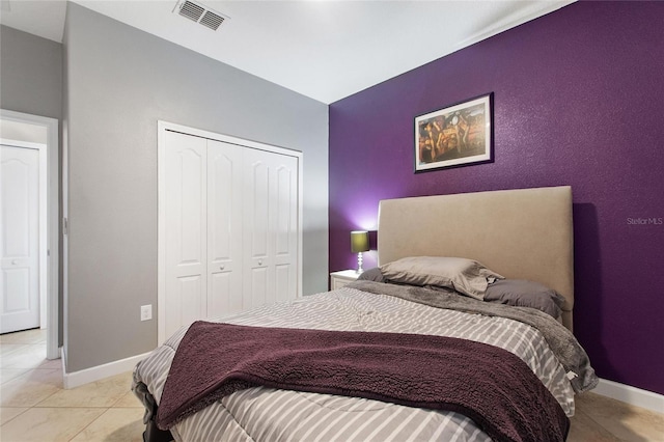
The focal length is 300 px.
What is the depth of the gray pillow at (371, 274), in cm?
263.3
